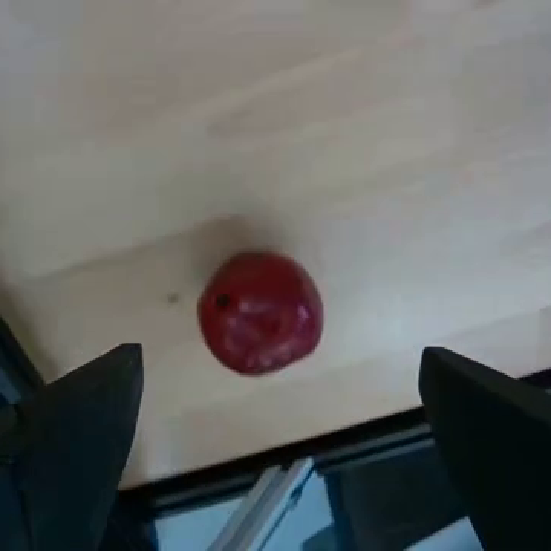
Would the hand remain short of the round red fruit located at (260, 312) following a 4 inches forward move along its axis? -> no
